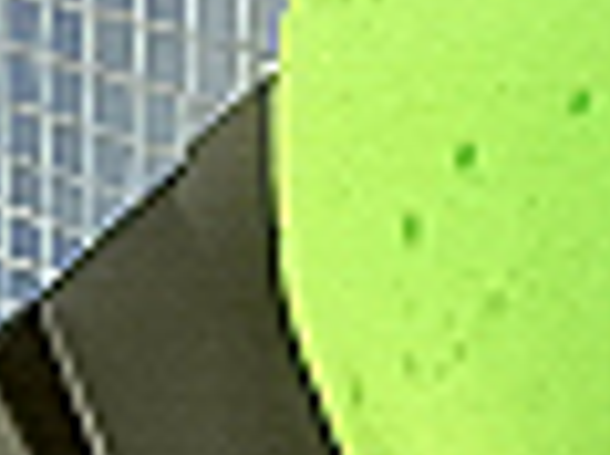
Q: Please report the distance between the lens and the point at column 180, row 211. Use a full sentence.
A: The point at column 180, row 211 is at a depth of 51.4 centimeters.
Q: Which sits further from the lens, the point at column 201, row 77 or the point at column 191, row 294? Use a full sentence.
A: Between the point at column 201, row 77 and the point at column 191, row 294, the one that lies farther from the camera is the point at column 201, row 77.
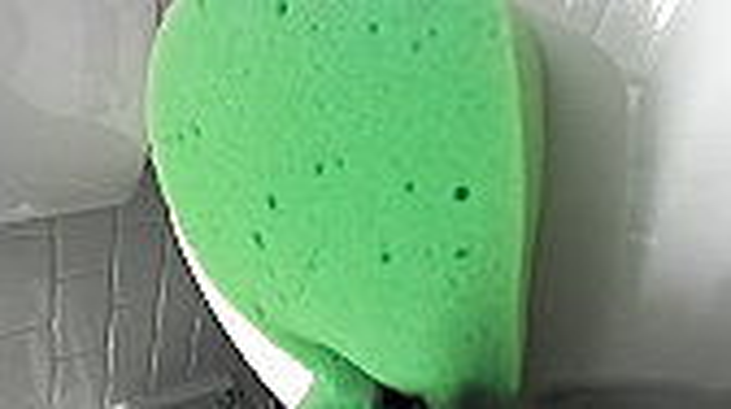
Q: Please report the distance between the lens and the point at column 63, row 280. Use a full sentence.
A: The point at column 63, row 280 is at a depth of 59.3 centimeters.
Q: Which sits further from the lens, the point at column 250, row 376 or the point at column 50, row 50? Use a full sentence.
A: Between the point at column 250, row 376 and the point at column 50, row 50, the one that lies farther from the camera is the point at column 250, row 376.
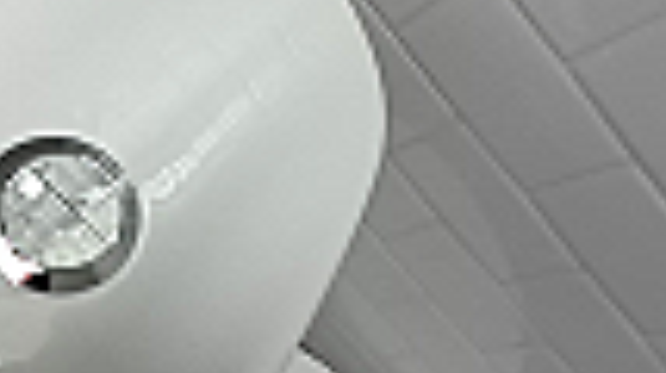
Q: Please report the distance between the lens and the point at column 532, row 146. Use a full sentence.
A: The point at column 532, row 146 is at a depth of 40.0 centimeters.
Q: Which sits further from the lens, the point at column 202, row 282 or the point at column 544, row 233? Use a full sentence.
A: Between the point at column 202, row 282 and the point at column 544, row 233, the one that lies farther from the camera is the point at column 544, row 233.
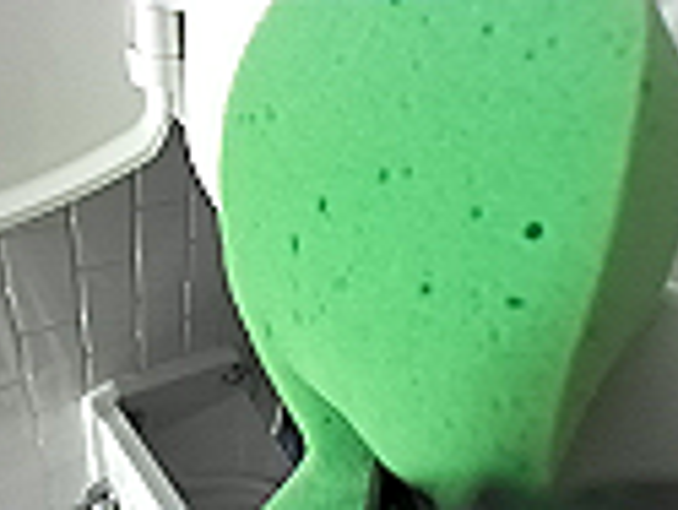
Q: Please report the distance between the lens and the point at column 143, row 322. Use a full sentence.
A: The point at column 143, row 322 is at a depth of 77.7 centimeters.
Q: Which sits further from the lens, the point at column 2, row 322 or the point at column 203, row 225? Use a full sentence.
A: Between the point at column 2, row 322 and the point at column 203, row 225, the one that lies farther from the camera is the point at column 203, row 225.
